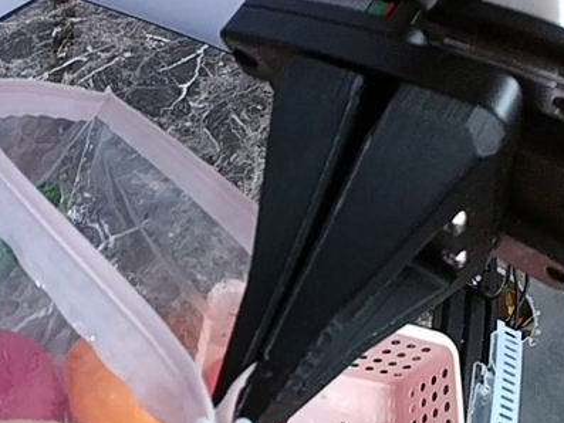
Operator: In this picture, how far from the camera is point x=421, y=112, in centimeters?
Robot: It's about 8.3 cm away.
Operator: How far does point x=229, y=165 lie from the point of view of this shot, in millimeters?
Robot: Close to 552 mm.
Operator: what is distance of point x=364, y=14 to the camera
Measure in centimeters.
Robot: About 9.7 cm.
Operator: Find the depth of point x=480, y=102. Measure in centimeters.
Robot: Roughly 7.9 cm from the viewpoint.
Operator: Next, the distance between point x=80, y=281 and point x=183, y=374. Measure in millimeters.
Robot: Straight line: 30 mm.
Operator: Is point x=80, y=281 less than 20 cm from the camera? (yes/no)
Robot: Yes.
